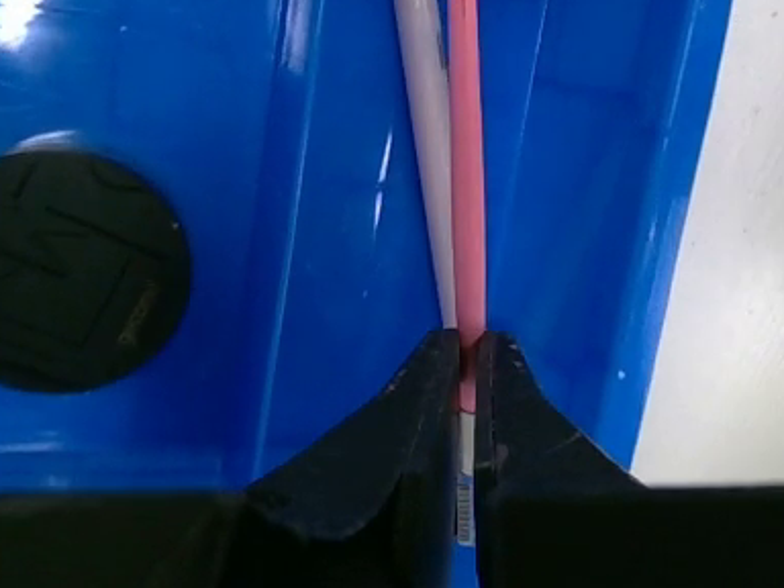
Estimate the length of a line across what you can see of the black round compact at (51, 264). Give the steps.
Physical size ≈ 6.1 cm
Opposite edges: (51, 148), (51, 393)
Apparent size = 393 - 148 = 245 px
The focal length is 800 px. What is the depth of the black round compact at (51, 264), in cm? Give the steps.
Distance = focal length × physical size / apparent size = 800 × 6.1 / 245 = 19.9 cm
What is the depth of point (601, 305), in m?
0.21
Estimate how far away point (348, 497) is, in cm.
7.5
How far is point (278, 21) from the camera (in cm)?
22.3
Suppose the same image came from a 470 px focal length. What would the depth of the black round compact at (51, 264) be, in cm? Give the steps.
Distance = focal length × physical size / apparent size = 470 × 6.1 / 245 = 11.7 cm
